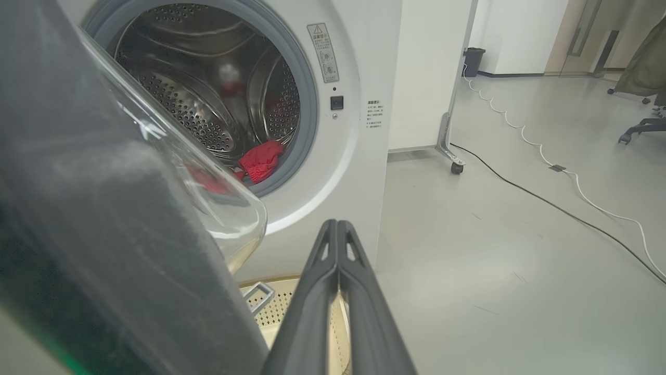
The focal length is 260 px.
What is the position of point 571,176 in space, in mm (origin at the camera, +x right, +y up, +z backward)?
(990, 17, -1022)

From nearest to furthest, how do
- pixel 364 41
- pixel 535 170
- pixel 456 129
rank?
pixel 364 41 < pixel 535 170 < pixel 456 129

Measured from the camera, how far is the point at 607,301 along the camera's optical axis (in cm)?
56.5

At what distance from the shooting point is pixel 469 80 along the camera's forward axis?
239.5 cm

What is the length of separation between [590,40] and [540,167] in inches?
102.99

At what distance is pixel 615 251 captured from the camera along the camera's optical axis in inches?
27.14

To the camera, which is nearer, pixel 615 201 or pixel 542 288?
pixel 542 288

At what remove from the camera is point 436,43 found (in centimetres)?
91.1

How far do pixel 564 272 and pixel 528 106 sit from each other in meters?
1.570

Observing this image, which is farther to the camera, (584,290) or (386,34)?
(584,290)

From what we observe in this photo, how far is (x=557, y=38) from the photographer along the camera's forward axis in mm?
2328

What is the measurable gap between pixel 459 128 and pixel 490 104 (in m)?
0.615

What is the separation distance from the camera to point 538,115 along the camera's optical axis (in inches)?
63.88

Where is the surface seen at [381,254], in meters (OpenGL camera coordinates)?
(0.132, -0.206, -0.701)

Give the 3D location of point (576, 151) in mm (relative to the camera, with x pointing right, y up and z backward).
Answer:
(1200, 144, -1208)

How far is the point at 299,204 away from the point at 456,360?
0.425 meters

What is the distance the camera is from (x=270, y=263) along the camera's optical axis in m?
0.507

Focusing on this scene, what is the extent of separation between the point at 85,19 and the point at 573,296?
102.5 centimetres

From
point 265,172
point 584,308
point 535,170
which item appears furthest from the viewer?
point 535,170

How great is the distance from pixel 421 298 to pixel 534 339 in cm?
23.2

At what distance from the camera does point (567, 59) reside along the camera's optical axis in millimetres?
2453

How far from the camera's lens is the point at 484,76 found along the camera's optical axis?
2563mm
